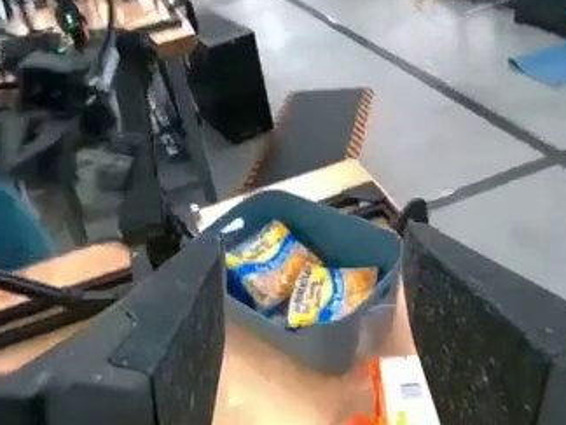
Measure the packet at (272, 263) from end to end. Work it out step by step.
True size ≈ 9.8 cm
Edges: (253, 237), (291, 289)
Apparent size = √((291 − 253)² + (289 − 237)²) = 64 px
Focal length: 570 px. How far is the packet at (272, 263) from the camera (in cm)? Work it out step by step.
Depth = focal length × true size / apparent size = 570 × 9.8 / 64 = 87.3 cm
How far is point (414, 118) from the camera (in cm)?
309.4
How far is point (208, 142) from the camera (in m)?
3.269
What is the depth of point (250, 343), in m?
0.789
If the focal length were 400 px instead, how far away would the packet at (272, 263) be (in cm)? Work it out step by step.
Depth = focal length × true size / apparent size = 400 × 9.8 / 64 = 61.3 cm
